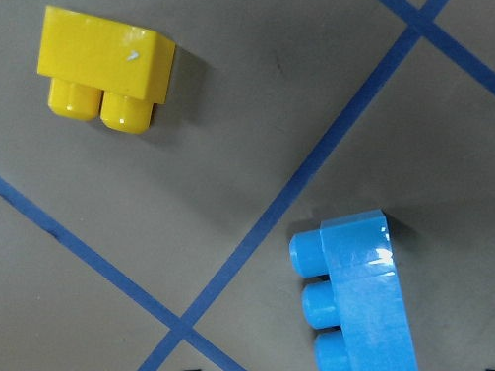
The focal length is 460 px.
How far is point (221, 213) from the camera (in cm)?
28.1
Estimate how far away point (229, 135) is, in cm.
27.4
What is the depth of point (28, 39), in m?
0.274
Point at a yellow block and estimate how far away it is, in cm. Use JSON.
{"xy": [92, 55], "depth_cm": 24.4}
